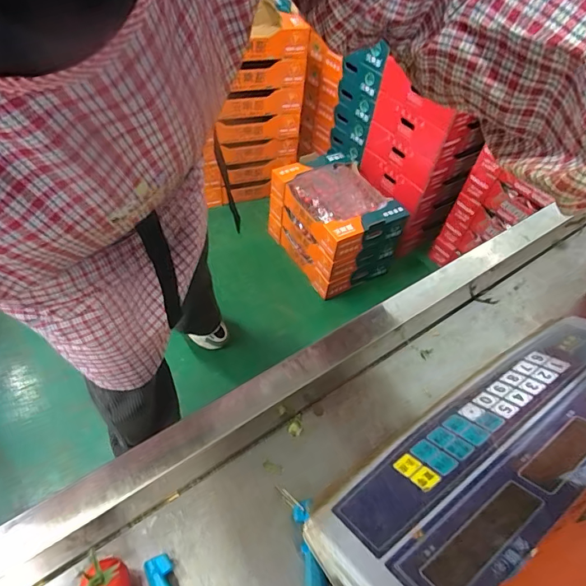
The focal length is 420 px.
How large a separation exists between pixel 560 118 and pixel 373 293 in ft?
4.49

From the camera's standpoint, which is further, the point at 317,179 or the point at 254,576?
the point at 317,179

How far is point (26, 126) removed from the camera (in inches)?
6.71

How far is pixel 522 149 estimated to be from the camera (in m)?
0.26

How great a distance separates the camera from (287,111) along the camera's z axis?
143.0 cm

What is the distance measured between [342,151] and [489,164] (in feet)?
1.69

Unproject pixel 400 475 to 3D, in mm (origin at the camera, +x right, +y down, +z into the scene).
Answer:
(66, 113, 260)

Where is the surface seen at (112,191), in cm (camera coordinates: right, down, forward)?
(-9.8, -5.5, 22.9)

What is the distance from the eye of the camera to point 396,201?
138.1 centimetres

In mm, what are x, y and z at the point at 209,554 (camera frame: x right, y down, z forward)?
(-54, 167, 264)

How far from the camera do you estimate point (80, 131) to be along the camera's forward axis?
7.55 inches

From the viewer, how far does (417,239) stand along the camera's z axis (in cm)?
148.6

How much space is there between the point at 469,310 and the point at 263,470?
0.824ft

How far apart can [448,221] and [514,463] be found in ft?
4.25

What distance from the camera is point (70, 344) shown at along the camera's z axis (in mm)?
573

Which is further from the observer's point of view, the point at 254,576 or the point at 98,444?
the point at 98,444

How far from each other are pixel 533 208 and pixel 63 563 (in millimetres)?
1295

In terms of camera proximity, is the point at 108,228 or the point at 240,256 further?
the point at 240,256

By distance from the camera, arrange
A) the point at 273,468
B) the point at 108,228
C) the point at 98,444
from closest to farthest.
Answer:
1. the point at 108,228
2. the point at 273,468
3. the point at 98,444

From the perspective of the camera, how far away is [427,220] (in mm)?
1451

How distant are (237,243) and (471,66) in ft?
4.46

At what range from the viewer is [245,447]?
310 millimetres

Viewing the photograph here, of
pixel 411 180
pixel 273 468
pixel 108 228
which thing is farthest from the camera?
pixel 411 180
